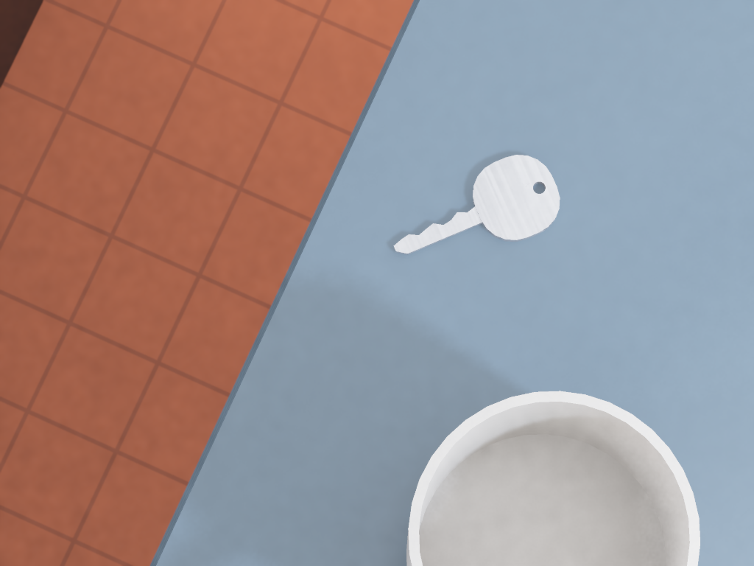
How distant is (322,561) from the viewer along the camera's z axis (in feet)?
3.01

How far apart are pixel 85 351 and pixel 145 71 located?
0.17m

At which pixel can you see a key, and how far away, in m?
[500, 205], 0.935 m

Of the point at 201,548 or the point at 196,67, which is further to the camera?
the point at 196,67

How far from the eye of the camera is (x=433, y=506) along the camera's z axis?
916 mm

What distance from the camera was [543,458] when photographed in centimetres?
91.9

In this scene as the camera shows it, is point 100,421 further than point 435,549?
Yes

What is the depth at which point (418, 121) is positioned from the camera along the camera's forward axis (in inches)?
37.11

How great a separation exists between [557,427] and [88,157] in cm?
81.8

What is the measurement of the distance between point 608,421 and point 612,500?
0.06 metres

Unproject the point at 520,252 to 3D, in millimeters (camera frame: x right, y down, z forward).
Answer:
(45, -10, 935)

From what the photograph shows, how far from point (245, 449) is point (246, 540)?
28 millimetres

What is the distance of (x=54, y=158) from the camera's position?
168.1 centimetres

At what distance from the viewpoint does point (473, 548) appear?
2.999 ft

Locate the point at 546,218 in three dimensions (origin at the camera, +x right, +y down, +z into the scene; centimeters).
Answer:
(5.4, -2.0, 93.4)

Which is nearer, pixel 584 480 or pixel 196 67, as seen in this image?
pixel 584 480

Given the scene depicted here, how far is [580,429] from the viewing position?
2.939ft

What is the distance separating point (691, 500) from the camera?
33.24 inches
